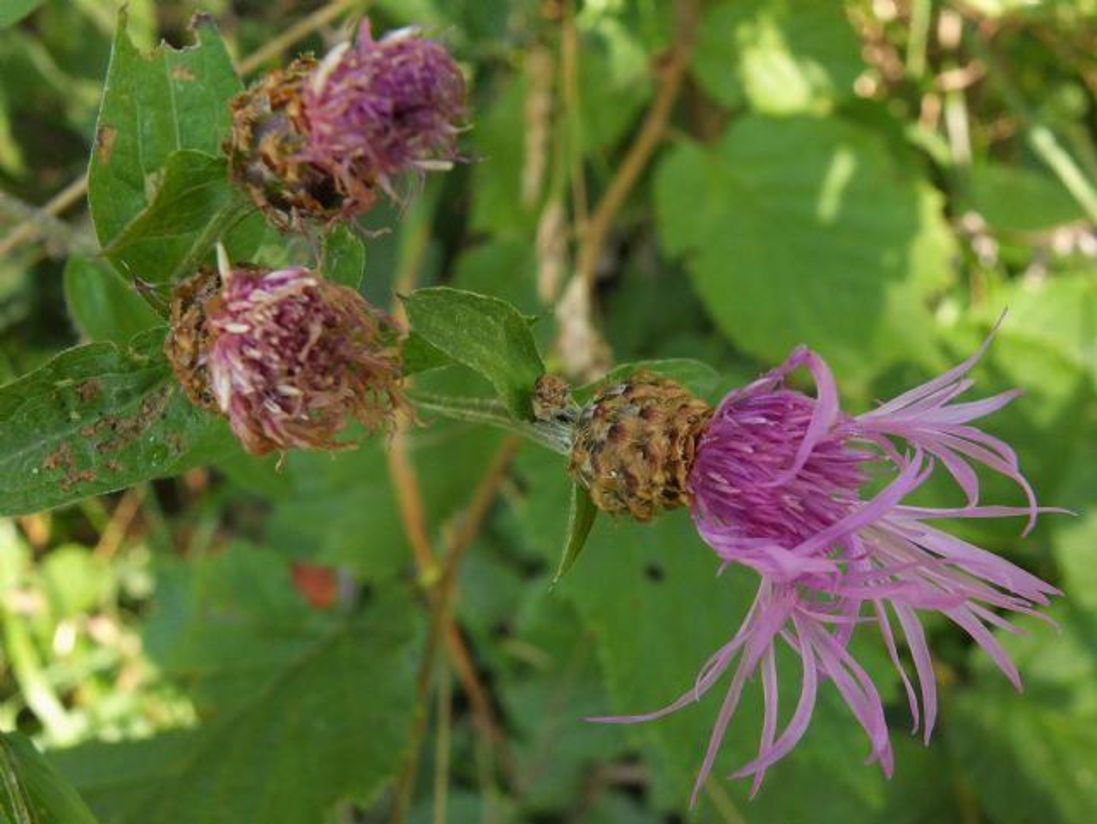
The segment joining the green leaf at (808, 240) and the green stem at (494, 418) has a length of 11 centimetres.
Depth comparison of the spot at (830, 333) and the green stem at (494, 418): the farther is the spot at (830, 333).
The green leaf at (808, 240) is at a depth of 24 centimetres.
